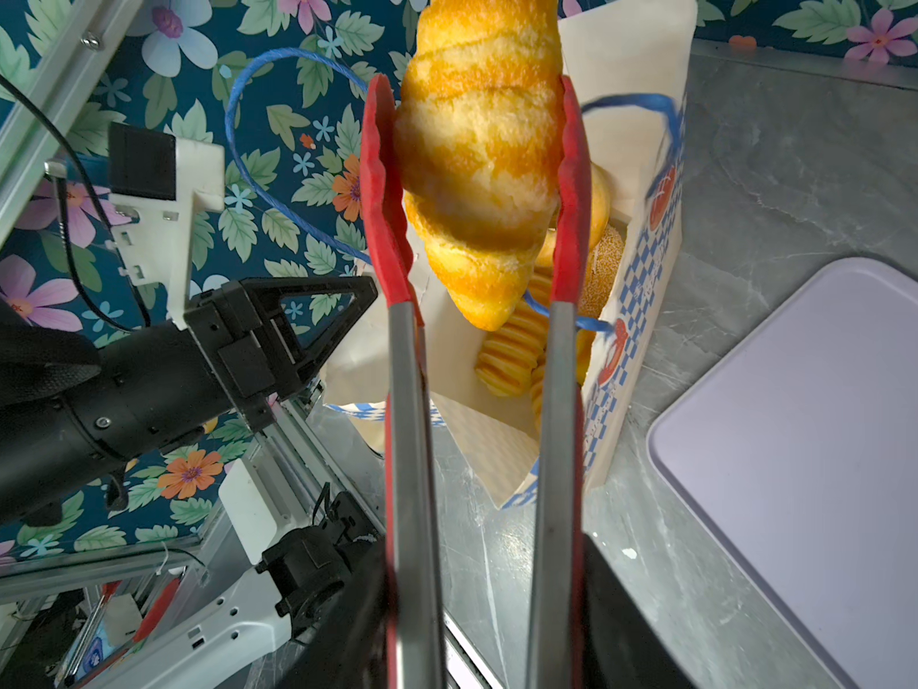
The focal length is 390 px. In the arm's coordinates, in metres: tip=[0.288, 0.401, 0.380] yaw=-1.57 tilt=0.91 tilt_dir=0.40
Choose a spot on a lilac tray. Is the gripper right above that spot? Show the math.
Lilac tray: at (829, 451)
Going straight down, the gripper lands at: (477, 553)
Offset right in the picture ≈ 0.166 m
Offset up in the picture ≈ 0.037 m
Picture right, in the arm's axes = (cos(yaw), sin(yaw)) = (cos(-1.57), sin(-1.57)) = (0.001, -1.000)
Picture up, in the arm's axes = (-sin(yaw), cos(yaw)) = (1.000, 0.001)
Move = offset right × picture right + offset up × picture up = 0.166 × (0.001, -1.000) + 0.037 × (1.000, 0.001) = (0.037, -0.166) m
Target = tip + move = (0.288, 0.401) + (0.037, -0.166) = (0.325, 0.235) m
Length of the move = √(0.037² + (-0.166)²) = 0.170 m
Lined up (within 0.02 m)? 0.170 ≥ 0.02, so no
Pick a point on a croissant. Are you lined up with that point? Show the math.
Croissant: at (481, 111)
Going straight down, the gripper lands at: (477, 553)
Offset right in the picture ≈ 0.010 m
Offset up in the picture ≈ 0.113 m
Picture right, in the arm's axes = (cos(yaw), sin(yaw)) = (cos(-1.57), sin(-1.57)) = (0.001, -1.000)
Picture up, in the arm's axes = (-sin(yaw), cos(yaw)) = (1.000, 0.001)
Move = offset right × picture right + offset up × picture up = 0.010 × (0.001, -1.000) + 0.113 × (1.000, 0.001) = (0.113, -0.010) m
Target = tip + move = (0.288, 0.401) + (0.113, -0.010) = (0.401, 0.391) m
Length of the move = √(0.113² + (-0.010)²) = 0.113 m
Lined up (within 0.02 m)? 0.113 ≥ 0.02, so no
